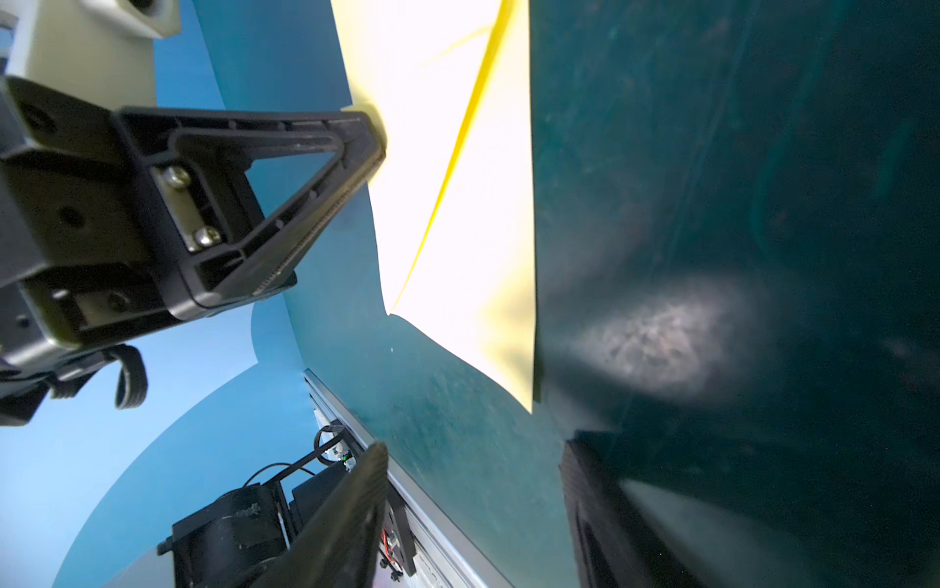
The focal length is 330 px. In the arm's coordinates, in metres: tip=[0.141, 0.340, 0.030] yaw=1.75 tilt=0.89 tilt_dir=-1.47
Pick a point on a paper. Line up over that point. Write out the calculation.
Paper: at (435, 62)
Spot straight below the gripper: (529, 414)
Error right in the image ≈ -0.041 m
Error up in the image ≈ 0.099 m
Image right, in the arm's axes = (cos(yaw), sin(yaw)) = (cos(1.75), sin(1.75)) = (-0.178, 0.984)
Image up, in the arm's axes = (-sin(yaw), cos(yaw)) = (-0.984, -0.178)
Move = error right × image right + error up × image up = -0.041 × (-0.178, 0.984) + 0.099 × (-0.984, -0.178) = (-0.090, -0.058) m
New position = tip + move = (0.141, 0.340) + (-0.090, -0.058) = (0.051, 0.282) m
Length of the move = √((-0.090)² + (-0.058)²) = 0.107 m
Already lined up (within 0.02 m)? 0.107 ≥ 0.02, so no
